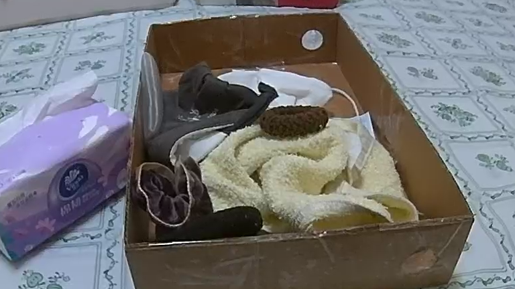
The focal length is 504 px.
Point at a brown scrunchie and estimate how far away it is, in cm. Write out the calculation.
Location: (294, 121)
Endpoints: (259, 123), (328, 120)
Size in the image = sqrt((328 - 259)^2 + (123 - 120)^2) = 69 px
Real size ≈ 5.2 cm
Depth = focal length * real size / size in the image = 504 * 5.2 / 69 = 38.0 cm
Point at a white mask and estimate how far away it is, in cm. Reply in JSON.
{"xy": [296, 85], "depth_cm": 45.8}
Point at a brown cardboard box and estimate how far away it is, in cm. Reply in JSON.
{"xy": [302, 269], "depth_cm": 29.2}
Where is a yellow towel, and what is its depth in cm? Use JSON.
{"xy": [302, 168], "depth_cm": 33.6}
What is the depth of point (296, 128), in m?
0.356
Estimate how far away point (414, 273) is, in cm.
30.2
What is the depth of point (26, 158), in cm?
34.1
